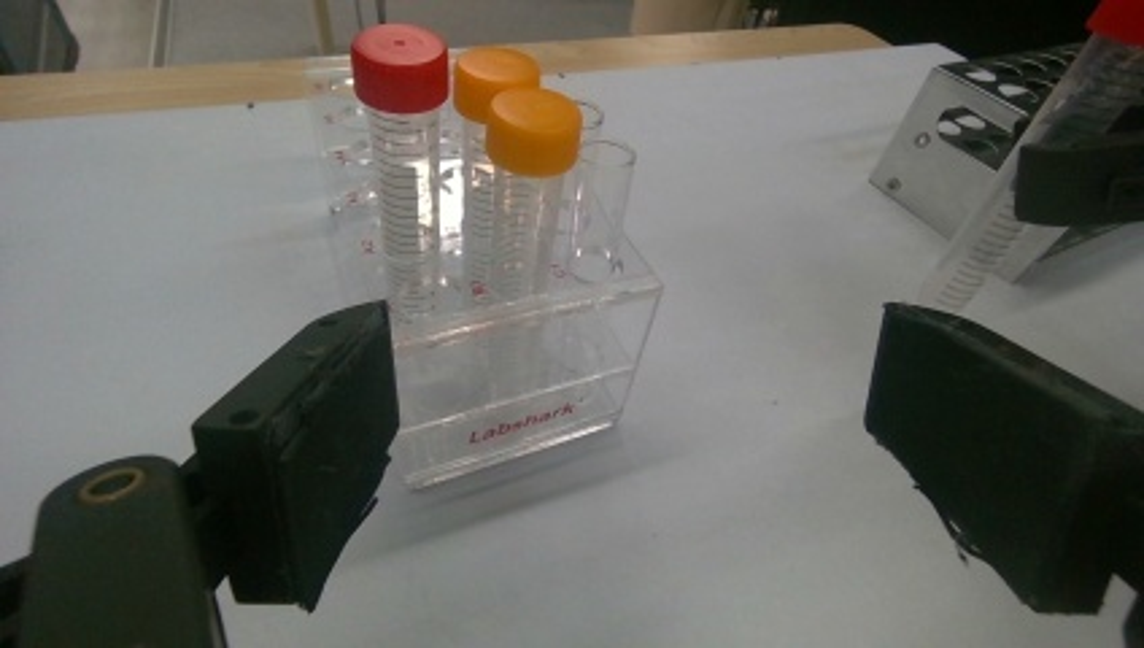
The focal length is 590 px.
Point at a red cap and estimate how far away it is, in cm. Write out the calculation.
Location: (397, 55)
Opposite edges: (352, 68), (446, 68)
Size in pixels = 446 - 352 = 94 px
Actual size ≈ 2.0 cm
Distance = focal length * actual size / size in pixels = 590 * 2.0 / 94 = 12.6 cm
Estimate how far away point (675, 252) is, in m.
0.292
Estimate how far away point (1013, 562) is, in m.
0.074
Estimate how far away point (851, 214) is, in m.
0.336
